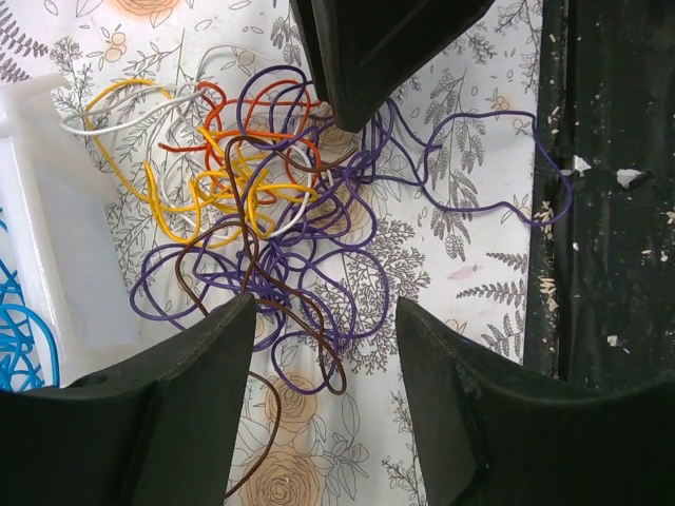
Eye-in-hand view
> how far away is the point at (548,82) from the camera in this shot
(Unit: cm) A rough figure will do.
24 centimeters
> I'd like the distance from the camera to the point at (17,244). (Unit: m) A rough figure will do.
0.14 meters
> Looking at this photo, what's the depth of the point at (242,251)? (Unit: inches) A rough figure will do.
8 inches
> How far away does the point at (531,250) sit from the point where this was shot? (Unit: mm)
220 millimeters
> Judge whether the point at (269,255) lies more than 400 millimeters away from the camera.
no
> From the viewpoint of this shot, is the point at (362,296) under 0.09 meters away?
no
